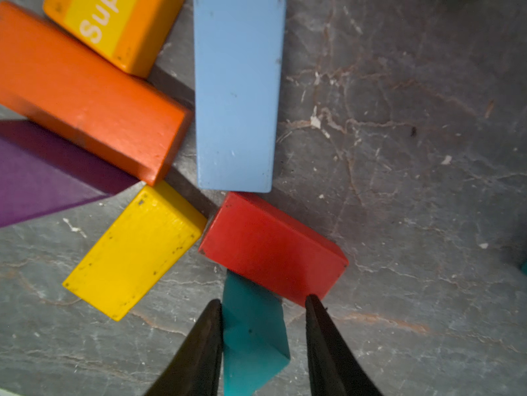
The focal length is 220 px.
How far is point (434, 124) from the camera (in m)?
0.10
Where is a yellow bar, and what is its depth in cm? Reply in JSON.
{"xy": [136, 250], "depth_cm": 9.1}
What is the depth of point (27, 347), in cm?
12.1
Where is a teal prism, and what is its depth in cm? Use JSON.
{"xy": [252, 336], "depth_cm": 8.3}
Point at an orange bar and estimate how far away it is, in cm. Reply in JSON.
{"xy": [82, 102], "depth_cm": 7.3}
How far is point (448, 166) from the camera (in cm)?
10.3
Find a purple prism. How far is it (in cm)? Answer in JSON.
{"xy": [20, 175], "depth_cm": 6.7}
